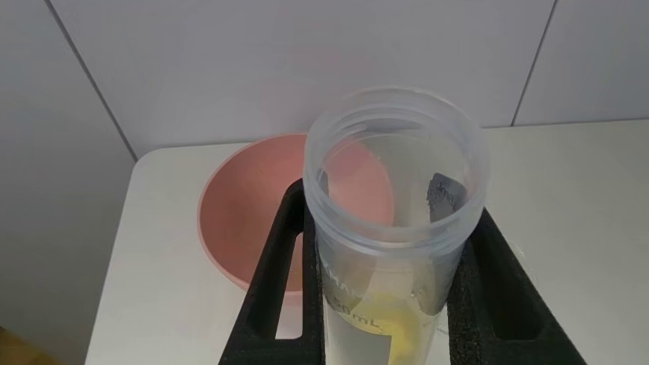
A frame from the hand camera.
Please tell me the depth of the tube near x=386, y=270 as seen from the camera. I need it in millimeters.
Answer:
Roughly 94 mm.
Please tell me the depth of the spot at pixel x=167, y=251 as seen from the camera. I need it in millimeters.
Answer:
Roughly 441 mm.
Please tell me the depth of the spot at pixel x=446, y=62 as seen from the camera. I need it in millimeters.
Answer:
Roughly 435 mm.
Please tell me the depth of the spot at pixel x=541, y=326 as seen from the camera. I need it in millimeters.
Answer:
Roughly 76 mm.
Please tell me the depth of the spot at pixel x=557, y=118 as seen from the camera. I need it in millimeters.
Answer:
Roughly 500 mm.
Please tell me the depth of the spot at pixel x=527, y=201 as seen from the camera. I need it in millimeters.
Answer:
Roughly 446 mm.
